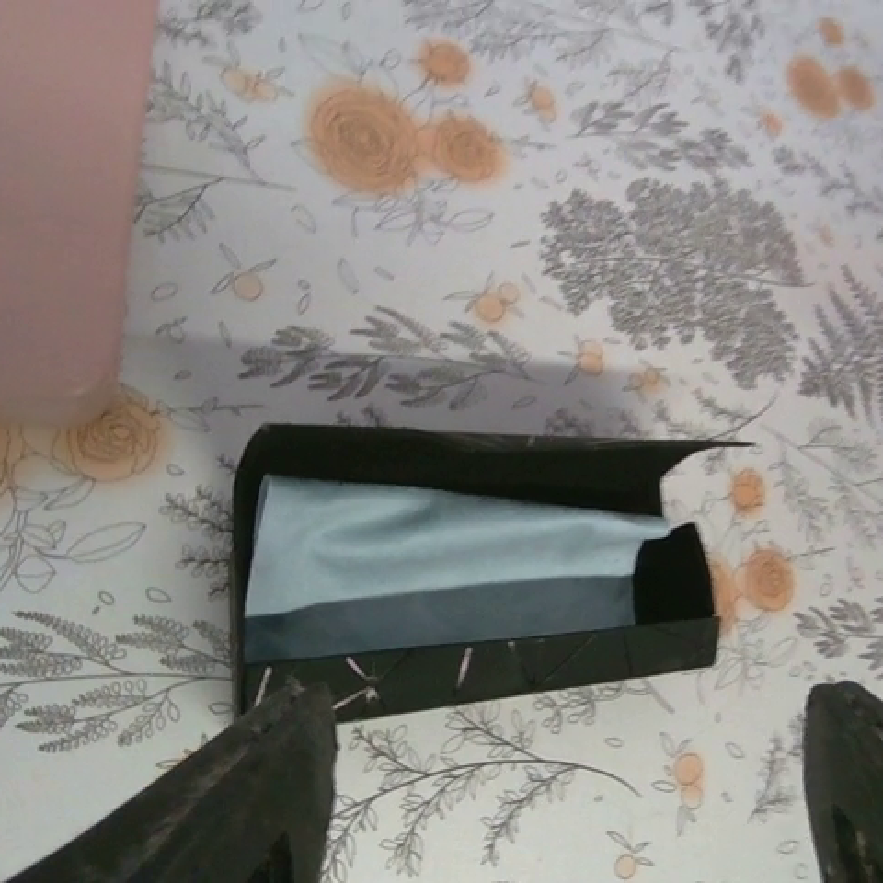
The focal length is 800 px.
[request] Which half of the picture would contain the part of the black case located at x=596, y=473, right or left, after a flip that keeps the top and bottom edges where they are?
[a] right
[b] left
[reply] b
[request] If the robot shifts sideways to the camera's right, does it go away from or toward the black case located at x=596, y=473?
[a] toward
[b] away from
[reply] a
